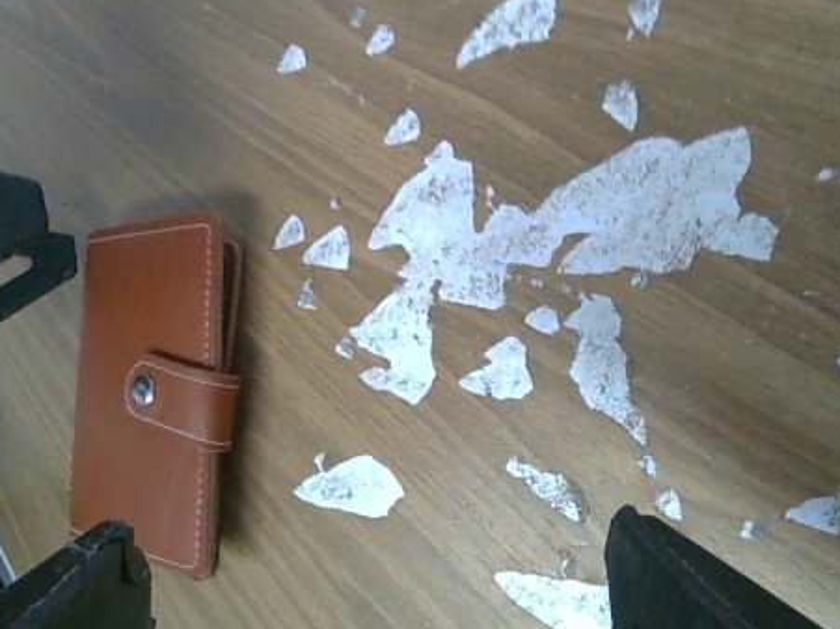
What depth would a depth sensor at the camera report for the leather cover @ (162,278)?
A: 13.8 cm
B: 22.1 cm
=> B: 22.1 cm
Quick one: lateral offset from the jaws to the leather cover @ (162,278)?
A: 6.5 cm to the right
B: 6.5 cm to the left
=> B: 6.5 cm to the left
